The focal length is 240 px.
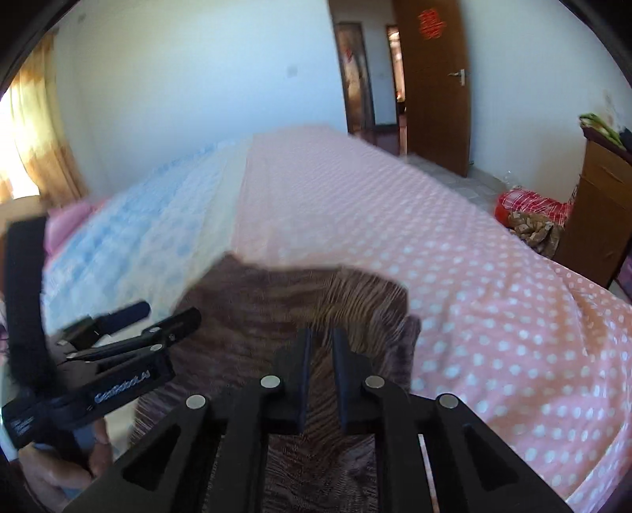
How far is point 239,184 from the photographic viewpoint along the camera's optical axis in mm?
580

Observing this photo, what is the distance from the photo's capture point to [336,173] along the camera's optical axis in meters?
0.529

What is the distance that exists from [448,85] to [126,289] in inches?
96.49

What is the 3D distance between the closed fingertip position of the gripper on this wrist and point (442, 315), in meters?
0.150

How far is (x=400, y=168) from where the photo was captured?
518mm

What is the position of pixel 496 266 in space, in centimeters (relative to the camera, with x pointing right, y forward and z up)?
(22.8, 24.8, 0.8)

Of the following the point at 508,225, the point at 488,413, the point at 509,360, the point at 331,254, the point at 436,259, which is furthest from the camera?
the point at 508,225

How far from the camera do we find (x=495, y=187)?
5.093 feet

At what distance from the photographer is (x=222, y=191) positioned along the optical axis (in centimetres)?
56.8

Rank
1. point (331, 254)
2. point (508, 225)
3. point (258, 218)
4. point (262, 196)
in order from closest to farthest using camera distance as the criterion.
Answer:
point (331, 254), point (258, 218), point (262, 196), point (508, 225)

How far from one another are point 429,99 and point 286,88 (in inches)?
53.36

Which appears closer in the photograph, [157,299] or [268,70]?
[157,299]

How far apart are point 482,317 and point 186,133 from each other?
2.393 m

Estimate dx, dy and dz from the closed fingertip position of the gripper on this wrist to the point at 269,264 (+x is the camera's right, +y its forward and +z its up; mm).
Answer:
(-65, 187, 46)

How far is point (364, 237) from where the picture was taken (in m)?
0.328

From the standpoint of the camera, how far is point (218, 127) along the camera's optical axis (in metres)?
1.750

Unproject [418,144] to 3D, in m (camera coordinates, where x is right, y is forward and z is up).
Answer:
(1.100, 2.229, 1.397)

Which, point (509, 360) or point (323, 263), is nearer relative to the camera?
point (509, 360)

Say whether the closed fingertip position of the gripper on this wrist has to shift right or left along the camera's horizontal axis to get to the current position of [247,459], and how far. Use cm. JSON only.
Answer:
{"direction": "left", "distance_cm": 1.8}

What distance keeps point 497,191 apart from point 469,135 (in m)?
0.545

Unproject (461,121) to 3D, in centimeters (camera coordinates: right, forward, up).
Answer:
(123.2, 151.1, 129.5)

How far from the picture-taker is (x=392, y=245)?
0.306 m

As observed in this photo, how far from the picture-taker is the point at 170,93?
138.9 cm

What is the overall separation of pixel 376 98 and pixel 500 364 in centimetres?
422.5

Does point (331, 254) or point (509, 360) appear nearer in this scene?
point (509, 360)

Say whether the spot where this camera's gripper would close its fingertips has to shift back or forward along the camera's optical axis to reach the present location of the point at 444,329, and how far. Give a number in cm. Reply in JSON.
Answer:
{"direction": "forward", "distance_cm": 7.5}

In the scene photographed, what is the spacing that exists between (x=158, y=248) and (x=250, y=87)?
6.490ft
